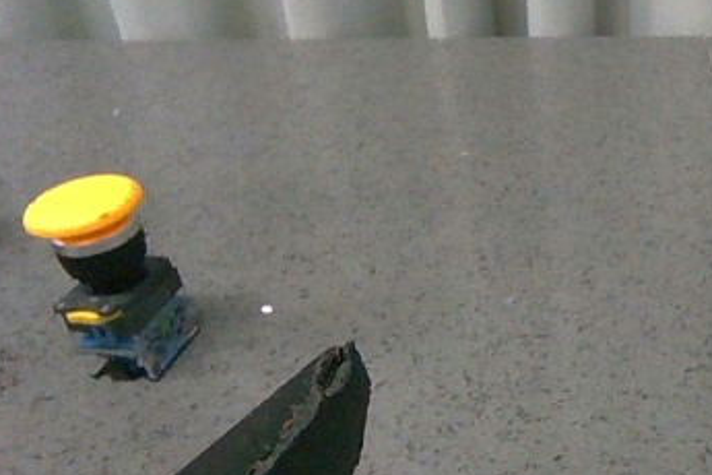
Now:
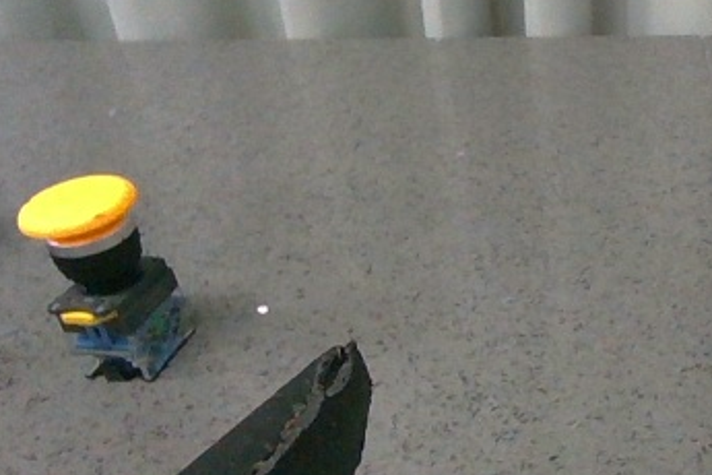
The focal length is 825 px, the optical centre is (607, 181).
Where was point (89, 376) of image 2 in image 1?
[94, 376]
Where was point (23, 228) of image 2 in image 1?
[29, 227]
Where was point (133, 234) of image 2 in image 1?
[138, 233]
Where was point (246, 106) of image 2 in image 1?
[249, 106]
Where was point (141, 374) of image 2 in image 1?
[146, 374]
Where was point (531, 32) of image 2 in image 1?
[534, 32]
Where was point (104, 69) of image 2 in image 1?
[107, 68]
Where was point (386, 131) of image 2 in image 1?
[390, 131]
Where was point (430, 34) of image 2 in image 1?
[433, 34]
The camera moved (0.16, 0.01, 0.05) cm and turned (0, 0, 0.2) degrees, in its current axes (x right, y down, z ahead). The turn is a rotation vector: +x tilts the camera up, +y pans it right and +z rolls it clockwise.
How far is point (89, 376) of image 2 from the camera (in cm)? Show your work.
Same point in image 1: (94, 376)
Lens distortion: small
Without the rotation = (94, 376) rotated by (0, 0, -0.2) degrees = (95, 378)
Shift in x = 95 - 89 = 6 px, too small to triangulate
Depth by eye ≈ 32.3 cm
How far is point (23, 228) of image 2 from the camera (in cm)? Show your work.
Same point in image 1: (29, 227)
Lens distortion: too large to triangulate
Depth by eye ≈ 28.3 cm
